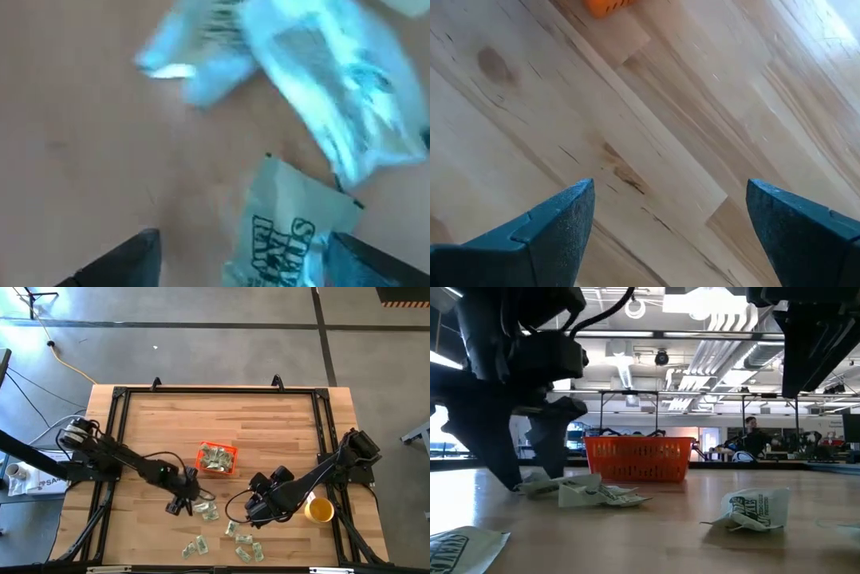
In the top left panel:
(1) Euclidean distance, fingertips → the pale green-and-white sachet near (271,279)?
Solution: Approximately 0.009 m.
